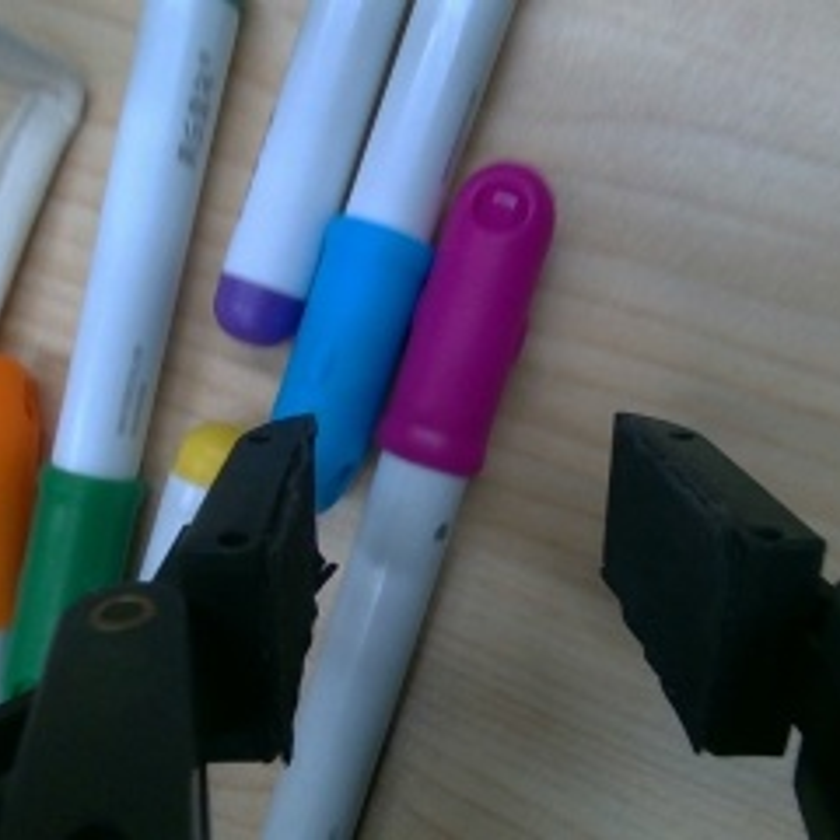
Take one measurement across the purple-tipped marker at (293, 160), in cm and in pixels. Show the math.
Physical size ≈ 1.4 cm
Endpoints: (264, 150), (347, 178)
Size in the image = √((347 - 264)² + (178 - 150)²) = 88 px
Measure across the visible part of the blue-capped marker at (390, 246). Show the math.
Physical size ≈ 1.6 cm
Endpoints: (331, 227), (431, 260)
Size in the image = √((431 - 331)² + (260 - 227)²) = 105 px
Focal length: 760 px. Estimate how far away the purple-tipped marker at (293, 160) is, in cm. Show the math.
Distance = focal length · physical size / size in the image = 760 · 1.4 / 88 = 12.1 cm
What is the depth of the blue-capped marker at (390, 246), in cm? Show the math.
Distance = focal length · physical size / size in the image = 760 · 1.6 / 105 = 11.6 cm
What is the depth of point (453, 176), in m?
0.120
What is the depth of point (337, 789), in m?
0.122
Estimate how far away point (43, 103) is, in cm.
13.5
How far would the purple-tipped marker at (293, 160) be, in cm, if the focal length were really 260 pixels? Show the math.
Distance = focal length · physical size / size in the image = 260 · 1.4 / 88 = 4.1 cm
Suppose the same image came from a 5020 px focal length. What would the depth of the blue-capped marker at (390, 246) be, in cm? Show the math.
Distance = focal length · physical size / size in the image = 5020 · 1.6 / 105 = 76.5 cm
